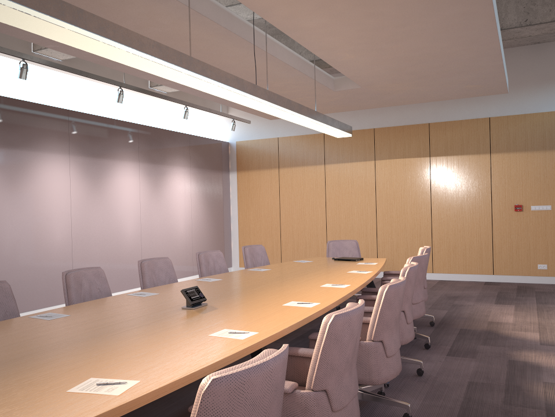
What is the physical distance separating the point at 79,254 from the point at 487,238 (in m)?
7.15

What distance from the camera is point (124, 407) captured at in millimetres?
1864

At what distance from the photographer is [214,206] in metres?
11.4

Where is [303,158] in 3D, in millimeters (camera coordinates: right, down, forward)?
(572, -1092, 11151)

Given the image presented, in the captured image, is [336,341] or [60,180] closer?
[336,341]

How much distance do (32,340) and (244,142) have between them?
9.23m

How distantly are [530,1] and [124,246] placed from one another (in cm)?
711

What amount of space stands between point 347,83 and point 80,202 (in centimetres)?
442

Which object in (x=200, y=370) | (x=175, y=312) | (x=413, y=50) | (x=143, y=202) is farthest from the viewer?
(x=143, y=202)

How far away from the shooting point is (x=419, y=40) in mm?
5159

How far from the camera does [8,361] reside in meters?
2.44

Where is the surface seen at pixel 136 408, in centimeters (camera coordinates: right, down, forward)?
(-53, 74, 191)

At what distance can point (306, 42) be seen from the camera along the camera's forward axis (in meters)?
5.12

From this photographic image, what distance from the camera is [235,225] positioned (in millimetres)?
11923

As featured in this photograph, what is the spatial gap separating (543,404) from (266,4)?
3668 millimetres

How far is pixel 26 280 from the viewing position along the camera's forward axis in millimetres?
7050

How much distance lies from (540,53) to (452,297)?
15.5 feet

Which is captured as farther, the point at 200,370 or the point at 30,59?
the point at 30,59

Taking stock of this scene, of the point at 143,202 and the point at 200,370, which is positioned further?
the point at 143,202

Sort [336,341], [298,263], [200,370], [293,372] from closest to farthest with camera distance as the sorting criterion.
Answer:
[200,370] → [336,341] → [293,372] → [298,263]

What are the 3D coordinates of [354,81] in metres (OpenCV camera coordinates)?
(1.01, -1.67, 6.76)

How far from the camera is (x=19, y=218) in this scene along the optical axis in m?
6.99

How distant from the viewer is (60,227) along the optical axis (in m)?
7.59
